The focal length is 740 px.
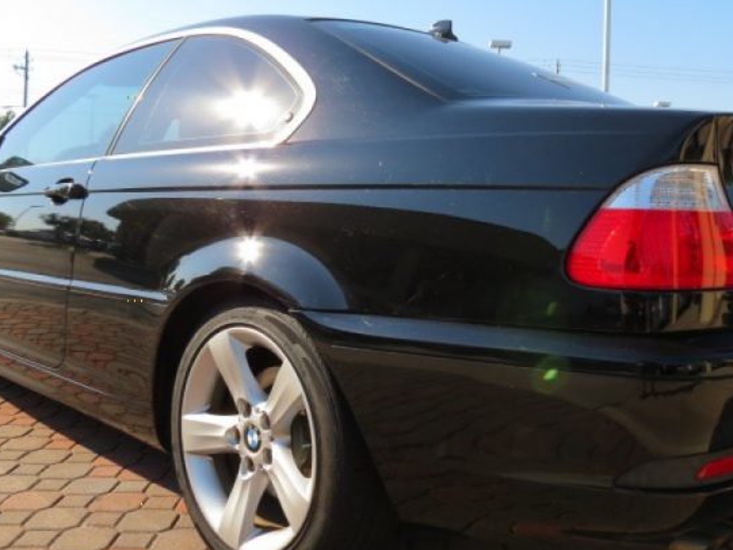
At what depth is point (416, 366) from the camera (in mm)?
1652

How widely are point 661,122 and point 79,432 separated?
112 inches

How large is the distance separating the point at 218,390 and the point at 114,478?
916mm

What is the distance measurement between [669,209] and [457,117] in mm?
559

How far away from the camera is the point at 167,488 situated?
2.79 meters

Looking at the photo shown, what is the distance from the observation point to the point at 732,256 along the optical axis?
4.97 feet

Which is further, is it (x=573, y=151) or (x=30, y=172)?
(x=30, y=172)

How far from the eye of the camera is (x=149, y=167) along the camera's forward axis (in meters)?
2.45

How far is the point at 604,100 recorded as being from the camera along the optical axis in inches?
95.8

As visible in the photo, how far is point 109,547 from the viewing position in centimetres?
233

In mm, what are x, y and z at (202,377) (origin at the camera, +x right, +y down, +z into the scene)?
(-478, 297, 2208)

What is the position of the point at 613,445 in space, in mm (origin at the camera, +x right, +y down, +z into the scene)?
(486, 333, 1456)

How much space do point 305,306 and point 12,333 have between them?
1795mm

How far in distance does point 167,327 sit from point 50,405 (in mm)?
1830

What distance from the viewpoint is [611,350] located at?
56.7 inches

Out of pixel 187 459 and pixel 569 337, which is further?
pixel 187 459

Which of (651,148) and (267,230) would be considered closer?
(651,148)

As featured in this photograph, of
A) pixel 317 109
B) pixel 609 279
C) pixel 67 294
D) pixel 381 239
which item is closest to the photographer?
pixel 609 279

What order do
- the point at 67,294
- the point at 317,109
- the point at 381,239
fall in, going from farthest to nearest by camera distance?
the point at 67,294
the point at 317,109
the point at 381,239

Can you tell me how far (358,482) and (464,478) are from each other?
0.29 meters

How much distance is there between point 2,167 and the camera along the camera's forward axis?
3483mm

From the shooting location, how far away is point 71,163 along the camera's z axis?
2.87 meters

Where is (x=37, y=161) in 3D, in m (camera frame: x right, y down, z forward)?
(-1.45, -0.50, 3.29)
